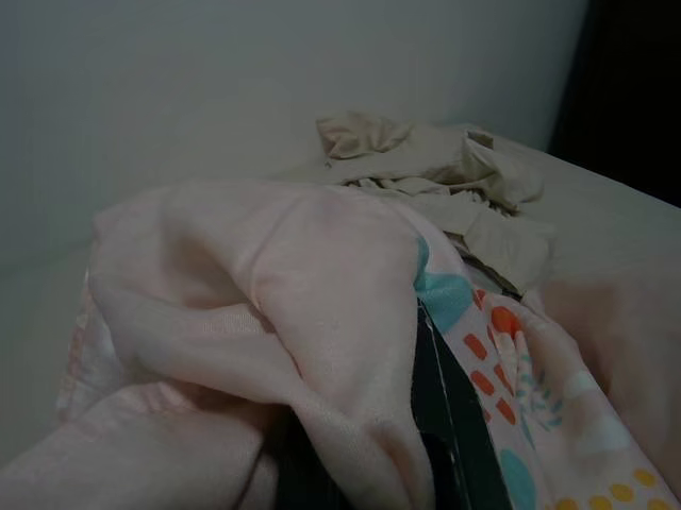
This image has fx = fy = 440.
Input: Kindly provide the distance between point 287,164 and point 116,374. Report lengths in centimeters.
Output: ~91.6 cm
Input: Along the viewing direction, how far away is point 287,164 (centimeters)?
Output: ~98.9 cm
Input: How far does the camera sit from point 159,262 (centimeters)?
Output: ~10.3 cm
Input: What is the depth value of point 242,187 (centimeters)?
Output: ~11.0 cm
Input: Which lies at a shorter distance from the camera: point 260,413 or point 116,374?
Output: Point 260,413
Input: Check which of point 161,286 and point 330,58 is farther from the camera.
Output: Point 330,58
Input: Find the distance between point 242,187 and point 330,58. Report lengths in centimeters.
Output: ~89.1 cm
